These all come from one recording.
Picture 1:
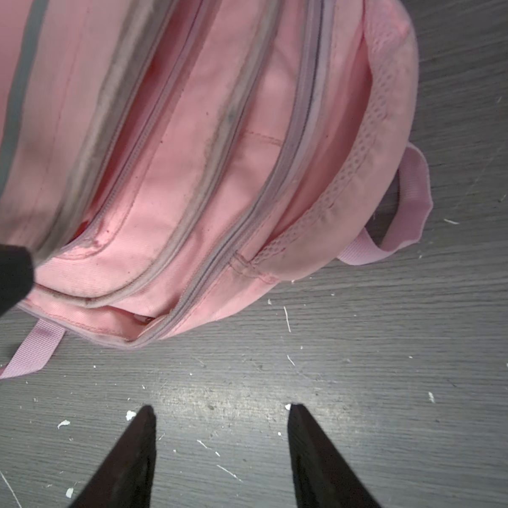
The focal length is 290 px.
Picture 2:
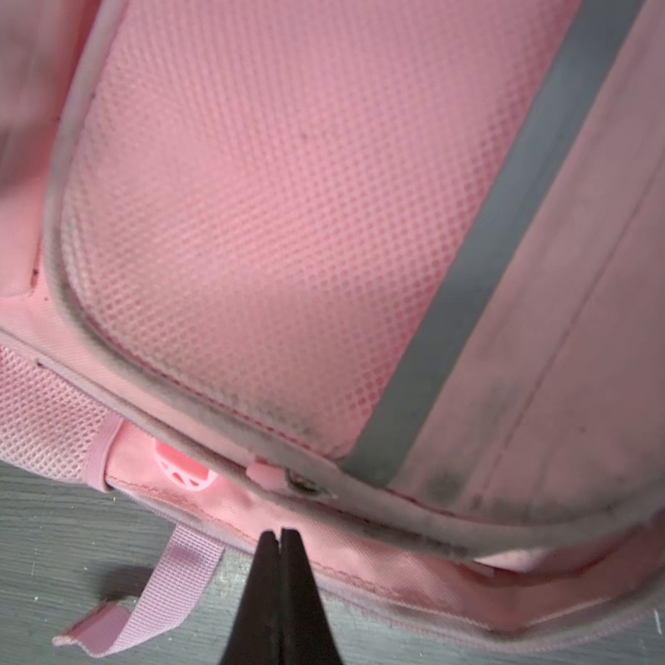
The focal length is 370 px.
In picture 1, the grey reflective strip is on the left.
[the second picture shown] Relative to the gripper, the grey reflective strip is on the right.
